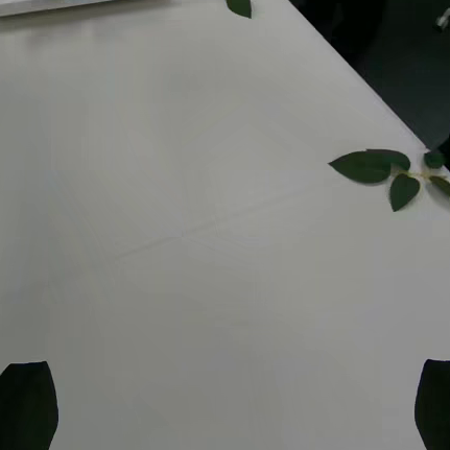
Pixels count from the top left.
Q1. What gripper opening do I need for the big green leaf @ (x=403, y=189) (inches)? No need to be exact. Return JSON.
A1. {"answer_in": 1}

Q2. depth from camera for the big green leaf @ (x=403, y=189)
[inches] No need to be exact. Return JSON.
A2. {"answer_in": 20}

